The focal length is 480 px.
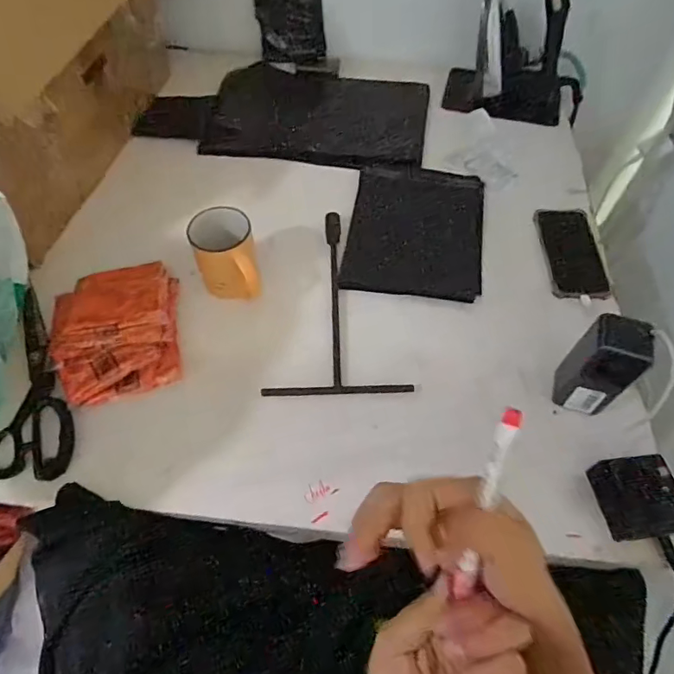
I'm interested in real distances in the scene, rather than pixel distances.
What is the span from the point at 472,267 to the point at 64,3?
2.141ft

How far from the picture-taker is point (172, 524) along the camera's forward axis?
1.676 feet

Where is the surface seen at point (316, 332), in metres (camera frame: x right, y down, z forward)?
(-0.027, -0.006, 0.632)

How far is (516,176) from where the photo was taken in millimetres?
782

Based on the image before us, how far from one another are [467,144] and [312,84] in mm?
312

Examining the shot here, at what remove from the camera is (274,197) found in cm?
76.1

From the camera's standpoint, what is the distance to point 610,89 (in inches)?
35.53

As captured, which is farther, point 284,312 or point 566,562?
point 284,312

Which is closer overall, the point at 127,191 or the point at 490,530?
the point at 490,530

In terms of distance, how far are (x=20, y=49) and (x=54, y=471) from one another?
541mm

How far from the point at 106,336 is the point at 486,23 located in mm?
780

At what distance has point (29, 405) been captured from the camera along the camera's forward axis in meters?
0.551

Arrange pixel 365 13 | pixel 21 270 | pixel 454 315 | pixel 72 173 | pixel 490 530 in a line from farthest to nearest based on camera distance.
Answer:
1. pixel 365 13
2. pixel 72 173
3. pixel 454 315
4. pixel 21 270
5. pixel 490 530

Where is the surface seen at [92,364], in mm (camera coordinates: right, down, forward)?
(-287, 32, 565)

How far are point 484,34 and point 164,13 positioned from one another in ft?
2.163

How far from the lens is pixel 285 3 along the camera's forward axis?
91.1cm

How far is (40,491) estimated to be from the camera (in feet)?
1.676

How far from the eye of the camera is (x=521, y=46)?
0.853m

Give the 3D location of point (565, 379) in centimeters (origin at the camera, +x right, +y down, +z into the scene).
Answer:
(26.2, 4.9, 55.2)

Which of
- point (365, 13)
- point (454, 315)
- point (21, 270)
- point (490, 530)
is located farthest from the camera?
point (365, 13)

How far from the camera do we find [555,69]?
859mm

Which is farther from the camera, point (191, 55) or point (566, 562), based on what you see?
point (191, 55)

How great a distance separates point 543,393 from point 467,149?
46.9 centimetres
